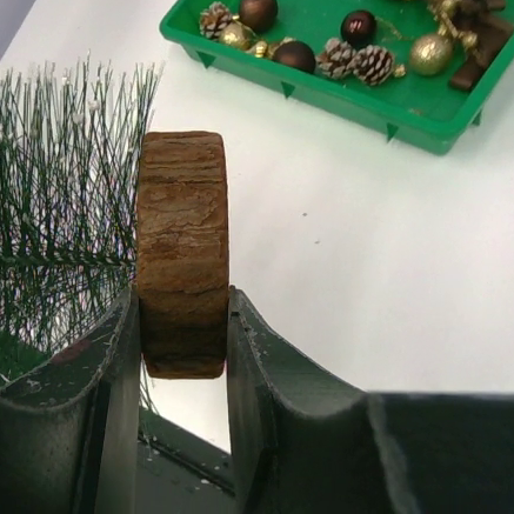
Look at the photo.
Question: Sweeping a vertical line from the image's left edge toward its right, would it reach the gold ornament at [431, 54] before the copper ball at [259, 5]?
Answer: no

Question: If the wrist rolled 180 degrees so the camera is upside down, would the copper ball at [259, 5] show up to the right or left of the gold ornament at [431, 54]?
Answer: right

